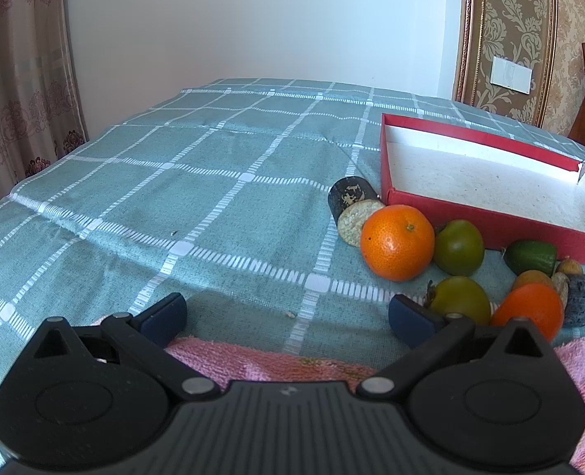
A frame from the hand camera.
Measure how much further back the point at (188, 332) is relative to the point at (76, 433). (in meters) Digits only.
0.100
Between the point at (118, 262) and the point at (141, 79), which is at greater depth?
point at (141, 79)
What's the distance from my viewpoint to the point at (277, 5)? (in meters) Digits only.
0.642
How far apart, point to point, are the point at (91, 277) and the point at (76, 433)? (in meters) Digits only.
0.145
